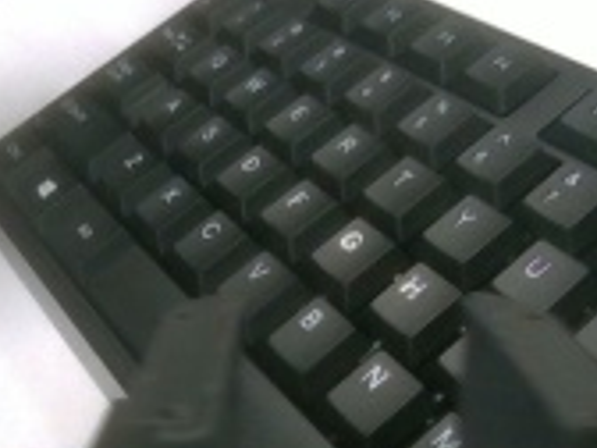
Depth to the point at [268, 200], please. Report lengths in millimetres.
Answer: 183 millimetres
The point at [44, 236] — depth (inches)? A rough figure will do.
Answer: 8 inches
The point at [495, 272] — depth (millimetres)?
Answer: 153 millimetres
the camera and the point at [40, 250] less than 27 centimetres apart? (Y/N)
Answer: Y
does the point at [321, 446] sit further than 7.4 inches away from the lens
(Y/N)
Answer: N
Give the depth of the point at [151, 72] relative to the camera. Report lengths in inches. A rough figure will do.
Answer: 9 inches
